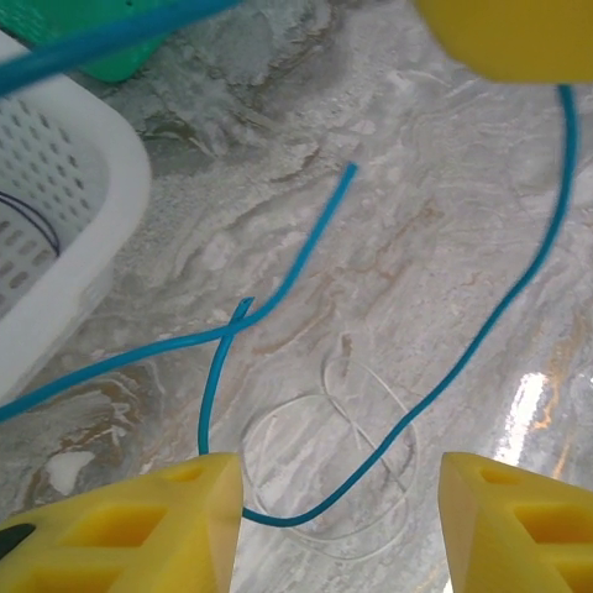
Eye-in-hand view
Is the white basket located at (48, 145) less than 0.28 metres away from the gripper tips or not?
Yes
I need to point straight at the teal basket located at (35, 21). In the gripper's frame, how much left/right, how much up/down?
Left 0.152 metres and up 0.093 metres
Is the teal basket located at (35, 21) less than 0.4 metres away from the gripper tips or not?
Yes
